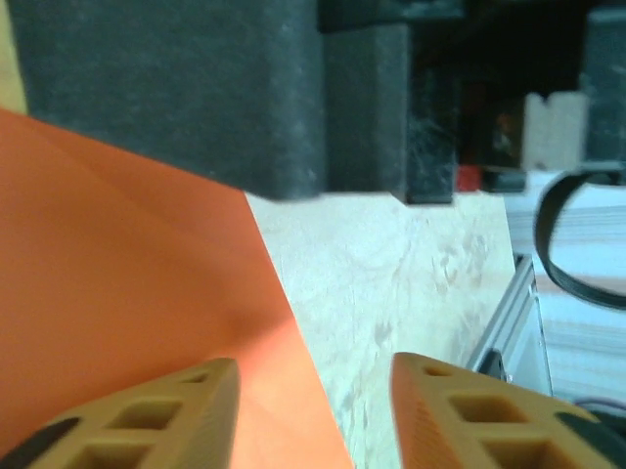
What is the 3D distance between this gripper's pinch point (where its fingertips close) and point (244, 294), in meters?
0.027

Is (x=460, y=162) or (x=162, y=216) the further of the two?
(x=162, y=216)

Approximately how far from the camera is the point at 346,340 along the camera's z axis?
0.821 feet

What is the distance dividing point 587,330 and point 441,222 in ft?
1.378

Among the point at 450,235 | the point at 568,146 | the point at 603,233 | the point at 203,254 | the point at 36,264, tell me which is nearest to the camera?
the point at 568,146

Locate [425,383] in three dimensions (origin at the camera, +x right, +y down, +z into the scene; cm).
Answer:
(2.3, 3.0, 7.4)

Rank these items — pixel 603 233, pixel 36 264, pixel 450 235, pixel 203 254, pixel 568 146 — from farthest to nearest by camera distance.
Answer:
pixel 603 233 → pixel 450 235 → pixel 203 254 → pixel 36 264 → pixel 568 146

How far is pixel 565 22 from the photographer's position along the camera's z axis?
4.4 cm

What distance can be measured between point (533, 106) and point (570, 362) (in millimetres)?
750

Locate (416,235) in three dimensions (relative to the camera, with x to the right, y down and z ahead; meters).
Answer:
(0.090, 0.003, 0.322)

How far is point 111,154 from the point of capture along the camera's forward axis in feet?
0.281

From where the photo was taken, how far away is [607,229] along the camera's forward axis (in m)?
0.516

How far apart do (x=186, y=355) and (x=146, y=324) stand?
0.014 meters

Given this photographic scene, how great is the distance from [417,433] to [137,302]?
67 mm

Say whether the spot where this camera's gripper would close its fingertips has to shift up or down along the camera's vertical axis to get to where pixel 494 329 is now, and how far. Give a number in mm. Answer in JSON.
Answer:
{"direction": "down", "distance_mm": 85}

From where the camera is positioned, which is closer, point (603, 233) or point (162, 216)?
point (162, 216)

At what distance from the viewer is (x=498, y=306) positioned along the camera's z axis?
475 millimetres

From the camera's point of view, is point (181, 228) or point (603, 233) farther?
point (603, 233)

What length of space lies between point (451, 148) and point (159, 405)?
70 millimetres

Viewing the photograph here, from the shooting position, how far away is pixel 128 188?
0.286 ft

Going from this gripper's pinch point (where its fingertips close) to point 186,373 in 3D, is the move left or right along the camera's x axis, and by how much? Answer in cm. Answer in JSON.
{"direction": "left", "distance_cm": 2.7}

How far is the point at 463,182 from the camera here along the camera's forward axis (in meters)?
0.065

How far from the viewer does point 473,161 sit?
0.200 feet

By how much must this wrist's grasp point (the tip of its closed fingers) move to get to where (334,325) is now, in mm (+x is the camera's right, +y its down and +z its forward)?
(15, 25, 147)

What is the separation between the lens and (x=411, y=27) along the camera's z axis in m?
0.043

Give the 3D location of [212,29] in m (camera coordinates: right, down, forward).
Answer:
(-0.010, -0.021, 0.040)

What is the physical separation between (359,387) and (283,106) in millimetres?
252
